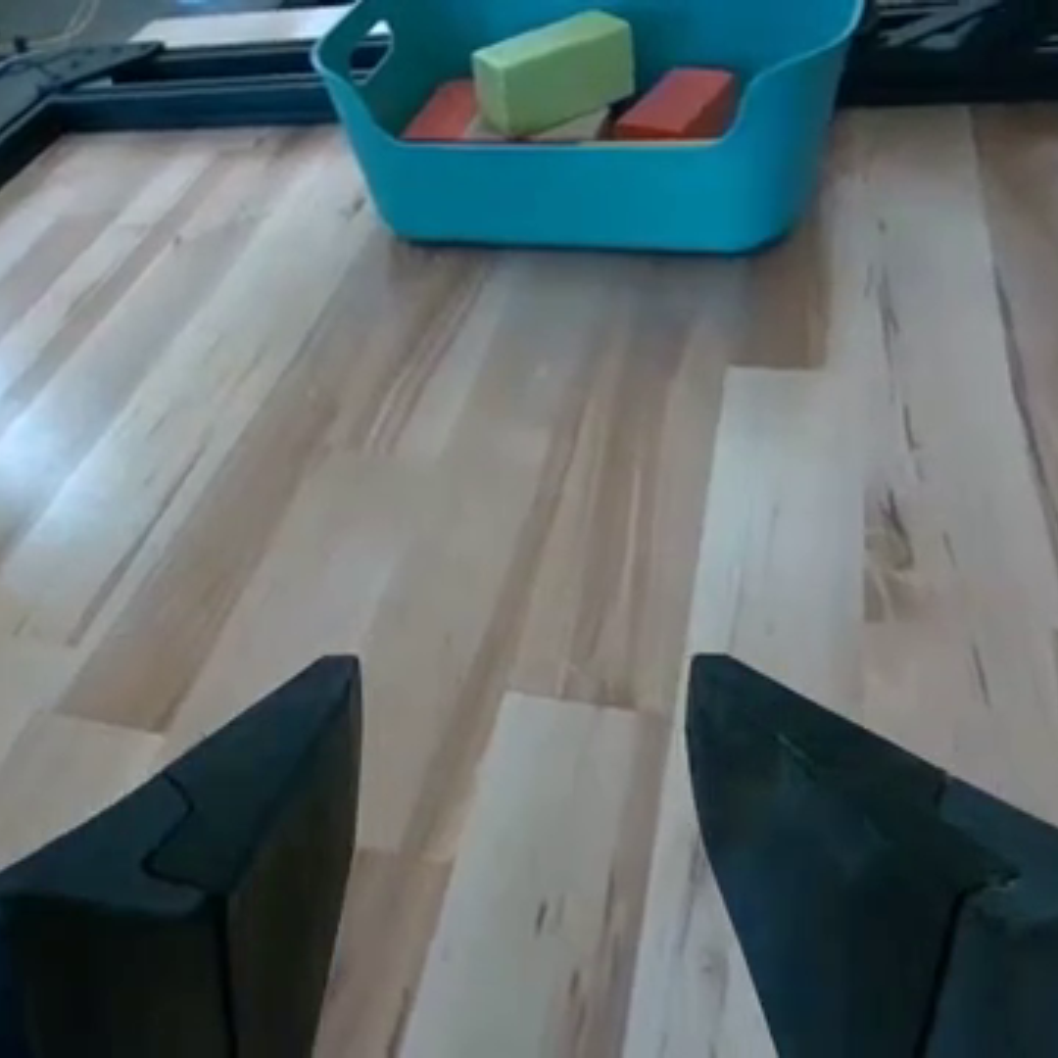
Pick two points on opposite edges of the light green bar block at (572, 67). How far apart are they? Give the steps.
Physical span ≈ 6.7 cm
Edge pixels: (477, 101), (629, 47)
Span in the image = √((629 - 477)² + (101 - 47)²) = 161 px
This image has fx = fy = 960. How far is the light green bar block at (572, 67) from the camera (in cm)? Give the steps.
Depth = focal length × physical span / span in the image = 960 × 6.7 / 161 = 40.0 cm
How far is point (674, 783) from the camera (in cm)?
22.6
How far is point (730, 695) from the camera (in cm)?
9.4
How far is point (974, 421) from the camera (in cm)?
29.1
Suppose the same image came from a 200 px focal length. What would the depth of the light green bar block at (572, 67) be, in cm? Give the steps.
Depth = focal length × physical span / span in the image = 200 × 6.7 / 161 = 8.3 cm
